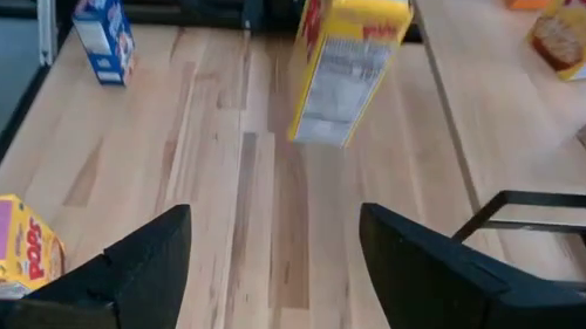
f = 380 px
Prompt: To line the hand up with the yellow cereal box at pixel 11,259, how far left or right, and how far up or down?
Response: 20.6cm to the left, 13.8cm down

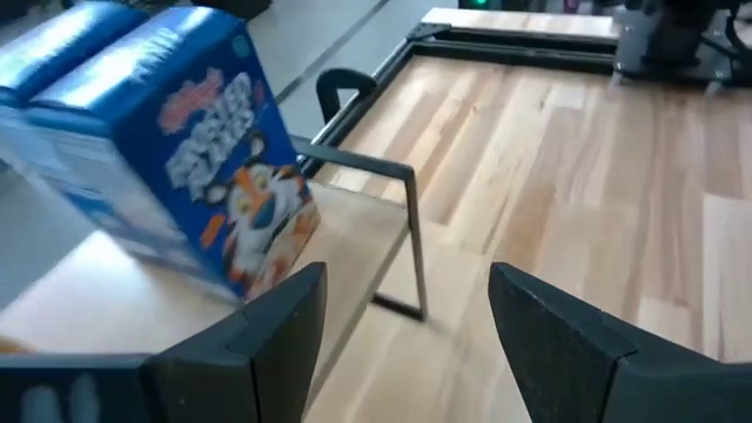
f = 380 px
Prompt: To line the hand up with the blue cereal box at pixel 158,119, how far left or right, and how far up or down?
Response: 8.2cm to the left, 4.3cm up

